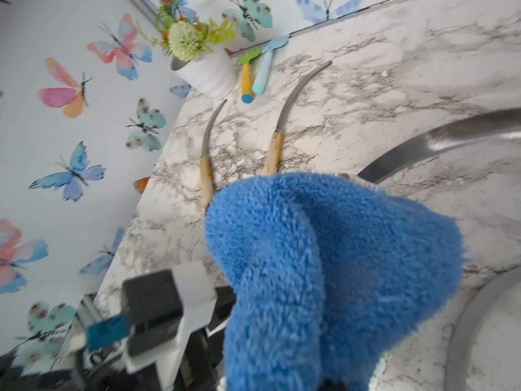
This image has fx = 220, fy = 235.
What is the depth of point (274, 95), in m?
0.46
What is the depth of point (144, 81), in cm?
63.8
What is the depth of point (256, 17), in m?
0.54
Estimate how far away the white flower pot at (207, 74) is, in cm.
51.8
